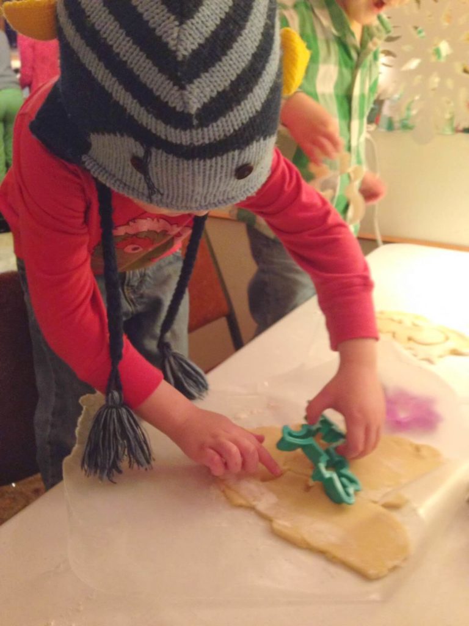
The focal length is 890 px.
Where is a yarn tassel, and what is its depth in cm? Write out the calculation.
Pixel: (113, 414)
Opposite edges: (109, 189), (111, 479)
Apparent size = √((111 - 109)² + (479 - 189)²) = 290 px
Actual size ≈ 27.5 cm
Distance from the camera = focal length · actual size / apparent size = 890 · 27.5 / 290 = 84.4 cm
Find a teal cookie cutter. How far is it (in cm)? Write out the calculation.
Pixel: (323, 458)
Opposite edges: (301, 427), (355, 500)
Apparent size = √((355 - 301)² + (500 - 427)²) = 91 px
Actual size ≈ 8.7 cm
Distance from the camera = focal length · actual size / apparent size = 890 · 8.7 / 91 = 85.1 cm
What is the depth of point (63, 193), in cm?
81.0
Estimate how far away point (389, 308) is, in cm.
117.6
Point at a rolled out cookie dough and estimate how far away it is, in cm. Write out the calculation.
Pixel: (330, 519)
Opposite edges: (225, 493), (401, 504)
Apparent size = √((401 - 225)² + (504 - 493)²) = 176 px
Actual size ≈ 16.1 cm
Distance from the camera = focal length · actual size / apparent size = 890 · 16.1 / 176 = 81.4 cm
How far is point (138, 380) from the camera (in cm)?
85.6
